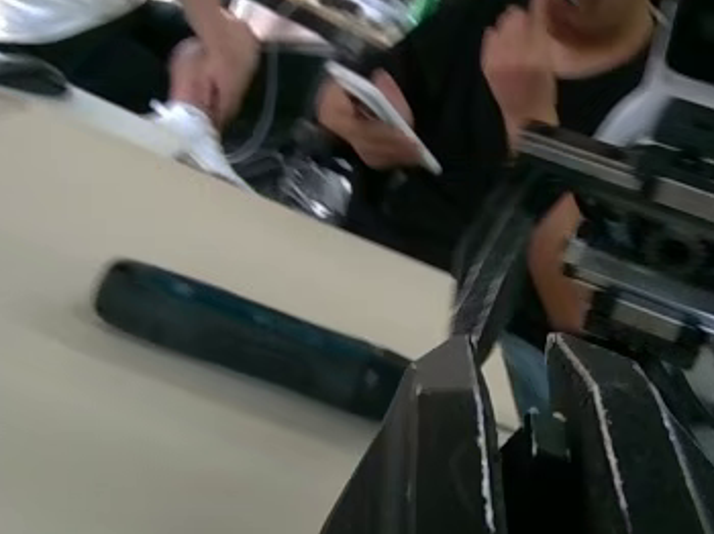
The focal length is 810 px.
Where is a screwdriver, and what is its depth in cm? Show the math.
Pixel: (249, 339)
Edge pixels: (236, 372), (260, 305)
Size in pixels = sqrt((260 - 236)**2 + (372 - 305)**2) = 71 px
Actual size ~ 3.6 cm
Depth = focal length * actual size / size in pixels = 810 * 3.6 / 71 = 41.1 cm
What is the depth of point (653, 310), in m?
0.21
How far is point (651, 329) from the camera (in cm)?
21.5
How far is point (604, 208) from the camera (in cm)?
20.7
